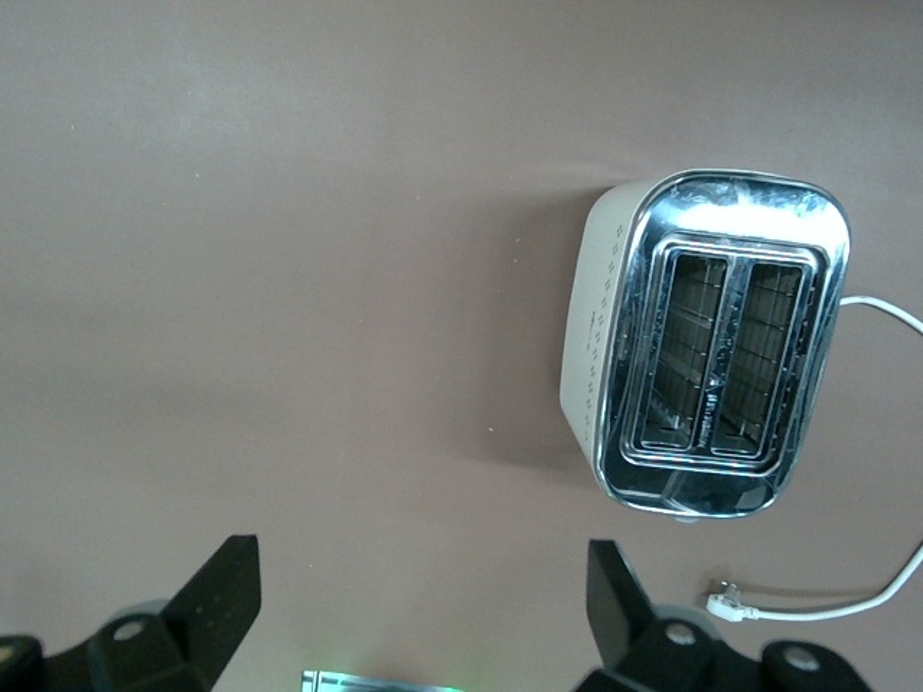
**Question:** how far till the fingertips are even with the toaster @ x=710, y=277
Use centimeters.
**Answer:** 24.4

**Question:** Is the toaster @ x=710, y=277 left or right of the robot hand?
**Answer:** right

